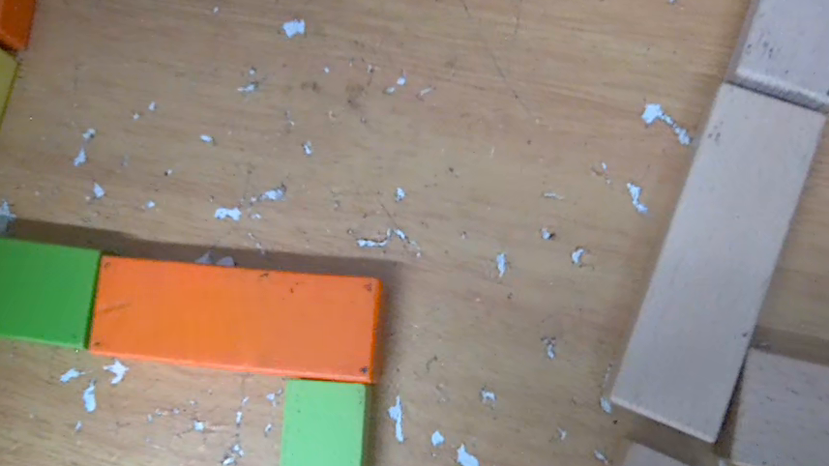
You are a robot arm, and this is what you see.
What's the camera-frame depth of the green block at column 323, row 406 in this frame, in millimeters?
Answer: 190 millimeters
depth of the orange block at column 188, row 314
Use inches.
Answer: 7.8 inches
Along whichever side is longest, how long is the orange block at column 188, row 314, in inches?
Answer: 3.5 inches
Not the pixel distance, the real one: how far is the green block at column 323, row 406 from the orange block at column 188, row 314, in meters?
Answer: 0.049 meters
